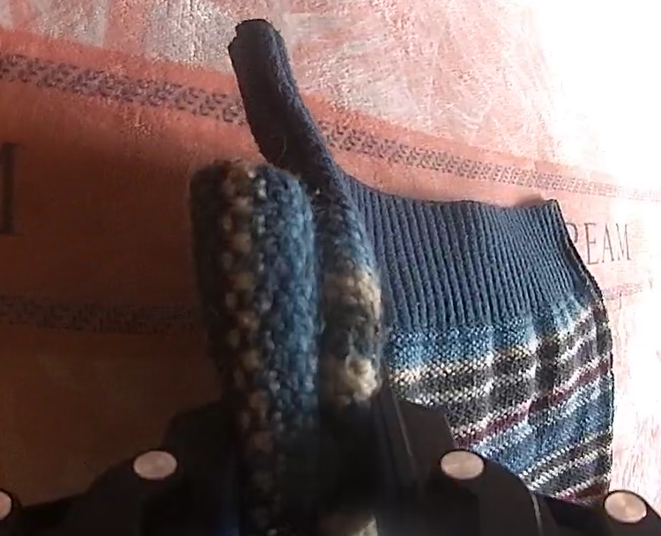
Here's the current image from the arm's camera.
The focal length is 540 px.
[request] How much more distant than point (130, 12) is point (585, 363)?
a. 0.188 meters
b. 0.131 meters
c. 0.269 meters
[reply] a
[request] Between point (565, 241) and point (175, 335), what's closest to the camera?
a. point (175, 335)
b. point (565, 241)
[reply] a
[request] Camera-to-point (204, 437) range?
a. 0.184 meters
b. 0.088 meters
c. 0.042 meters
[reply] b
[request] quick check: point (23, 231) or point (472, 392) closer to cam?
a. point (472, 392)
b. point (23, 231)
[reply] b
[request] Based on this photo, what's the distance between point (204, 437) and point (585, 363)?
a. 0.206 meters
b. 0.103 meters
c. 0.052 meters
d. 0.411 meters
[reply] d
[request] Between point (130, 12) and point (23, 231), what's the distance?
a. 0.065 meters
b. 0.118 meters
[reply] b
